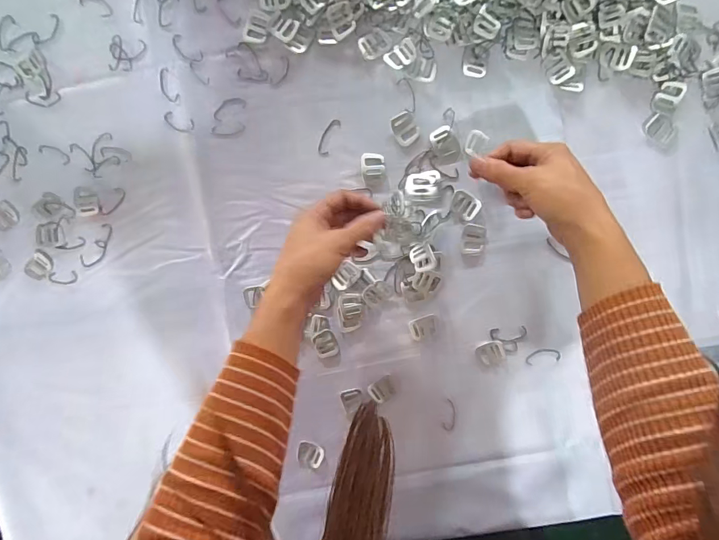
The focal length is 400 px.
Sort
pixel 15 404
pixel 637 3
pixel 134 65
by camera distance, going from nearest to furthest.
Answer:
pixel 637 3, pixel 134 65, pixel 15 404

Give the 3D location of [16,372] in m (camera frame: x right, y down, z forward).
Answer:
(-0.405, 0.120, 0.506)

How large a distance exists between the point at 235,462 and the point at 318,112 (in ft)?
1.11

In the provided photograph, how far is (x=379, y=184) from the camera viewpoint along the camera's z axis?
17.31 inches

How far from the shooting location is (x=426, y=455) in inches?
18.94

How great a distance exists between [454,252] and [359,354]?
15.8cm

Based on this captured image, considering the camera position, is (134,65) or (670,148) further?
(134,65)

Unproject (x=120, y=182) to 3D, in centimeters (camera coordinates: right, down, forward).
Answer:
(-27.1, -10.1, 47.0)

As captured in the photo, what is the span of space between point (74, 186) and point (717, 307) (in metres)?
0.73

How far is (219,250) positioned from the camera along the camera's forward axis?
46.4 cm

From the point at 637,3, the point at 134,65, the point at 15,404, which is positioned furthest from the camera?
the point at 15,404

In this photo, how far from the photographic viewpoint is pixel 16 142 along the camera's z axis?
18.89 inches

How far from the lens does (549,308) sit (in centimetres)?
44.0

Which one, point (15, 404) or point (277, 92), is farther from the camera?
point (15, 404)

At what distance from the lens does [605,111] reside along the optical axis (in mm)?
407

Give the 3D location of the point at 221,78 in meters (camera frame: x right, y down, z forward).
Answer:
(-0.150, -0.210, 0.442)

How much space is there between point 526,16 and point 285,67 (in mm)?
255

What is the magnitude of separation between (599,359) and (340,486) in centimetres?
20.2

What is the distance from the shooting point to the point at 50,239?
1.587 ft

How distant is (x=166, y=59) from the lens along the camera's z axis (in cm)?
44.7

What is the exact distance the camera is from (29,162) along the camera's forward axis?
1.577ft

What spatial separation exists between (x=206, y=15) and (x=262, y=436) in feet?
1.41
